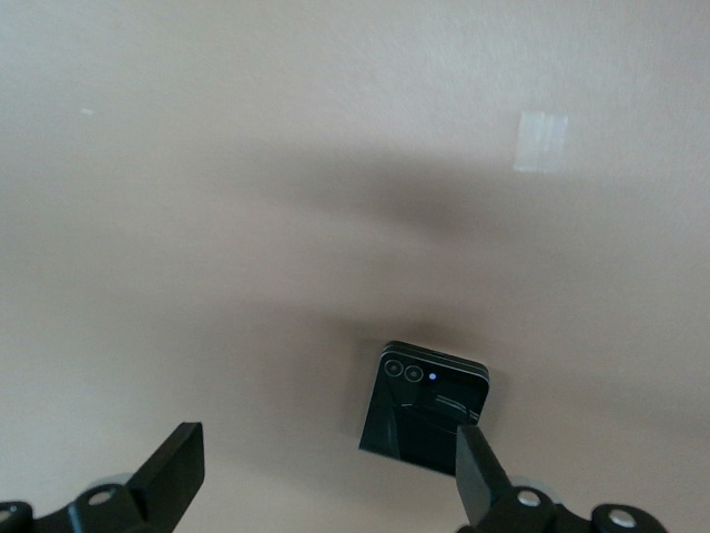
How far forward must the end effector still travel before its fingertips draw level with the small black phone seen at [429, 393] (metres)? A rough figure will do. 0.11 m
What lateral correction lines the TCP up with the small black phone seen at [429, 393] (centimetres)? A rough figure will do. 6 cm right
